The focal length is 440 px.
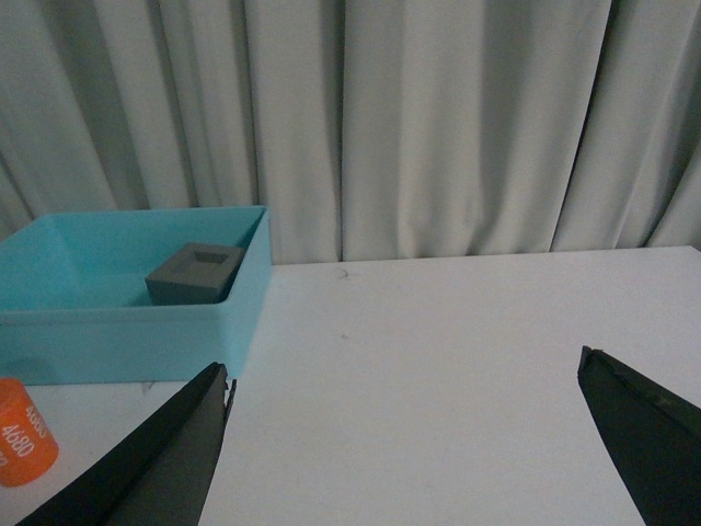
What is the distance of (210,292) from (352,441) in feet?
0.696

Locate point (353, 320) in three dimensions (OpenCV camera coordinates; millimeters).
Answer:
(2, 65, 544)

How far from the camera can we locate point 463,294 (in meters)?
0.588

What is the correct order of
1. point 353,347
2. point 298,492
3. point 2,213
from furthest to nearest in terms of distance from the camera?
1. point 2,213
2. point 353,347
3. point 298,492

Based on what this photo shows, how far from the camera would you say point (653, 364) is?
46.6 centimetres

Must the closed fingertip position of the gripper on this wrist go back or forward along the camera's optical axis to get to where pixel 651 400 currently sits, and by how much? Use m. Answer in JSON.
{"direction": "back", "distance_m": 0.021}

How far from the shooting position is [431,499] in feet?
1.135

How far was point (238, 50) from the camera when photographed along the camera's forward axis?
50.0 centimetres

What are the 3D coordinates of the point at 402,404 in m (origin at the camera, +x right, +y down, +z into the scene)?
(0.050, 0.134, 0.428)

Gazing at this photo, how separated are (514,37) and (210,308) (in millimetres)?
450

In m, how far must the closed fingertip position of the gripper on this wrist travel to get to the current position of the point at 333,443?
0.323

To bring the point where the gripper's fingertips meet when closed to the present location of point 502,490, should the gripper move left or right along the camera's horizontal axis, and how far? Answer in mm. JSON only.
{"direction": "right", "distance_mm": 114}

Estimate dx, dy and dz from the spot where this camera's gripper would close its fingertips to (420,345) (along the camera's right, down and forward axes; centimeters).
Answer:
(7.1, 6.7, 40.1)

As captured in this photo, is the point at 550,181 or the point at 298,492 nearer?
the point at 298,492

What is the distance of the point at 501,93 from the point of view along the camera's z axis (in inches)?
21.26

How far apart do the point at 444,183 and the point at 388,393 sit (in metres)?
0.310

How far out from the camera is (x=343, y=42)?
1.683 ft

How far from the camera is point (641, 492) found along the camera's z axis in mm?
83

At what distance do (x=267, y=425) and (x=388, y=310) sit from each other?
0.217 metres

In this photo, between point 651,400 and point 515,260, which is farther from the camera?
point 515,260

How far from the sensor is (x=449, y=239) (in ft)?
2.165

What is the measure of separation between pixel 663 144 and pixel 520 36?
0.871ft

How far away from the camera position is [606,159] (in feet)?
1.896

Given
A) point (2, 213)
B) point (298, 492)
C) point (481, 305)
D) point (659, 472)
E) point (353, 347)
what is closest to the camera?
point (659, 472)

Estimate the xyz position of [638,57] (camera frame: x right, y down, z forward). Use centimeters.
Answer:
(33.1, -24.4, 49.9)

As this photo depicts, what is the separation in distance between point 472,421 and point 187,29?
1.673ft

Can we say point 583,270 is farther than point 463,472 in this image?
Yes
